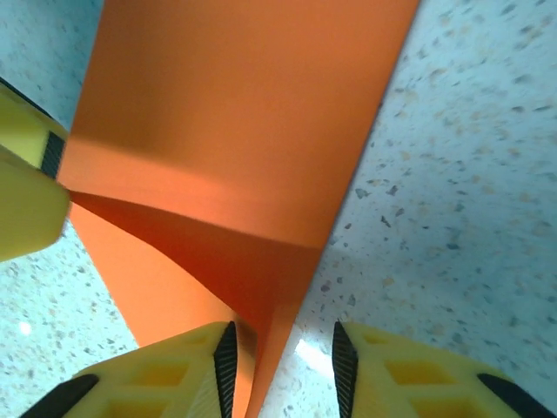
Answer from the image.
Operator: Checking: how far is the paper at (244, 130) from my camera right now?
Options: 4.0 cm | 12.3 cm | 7.0 cm
Robot: 12.3 cm
Operator: Checking: how far is the spot at pixel (27, 371) from my camera right now?
Options: 18.6 cm | 32.4 cm
Robot: 18.6 cm
Operator: Checking: how far is the spot at pixel (449, 269) from my camera right now?
Options: 10.3 cm | 5.6 cm | 18.8 cm
Robot: 10.3 cm
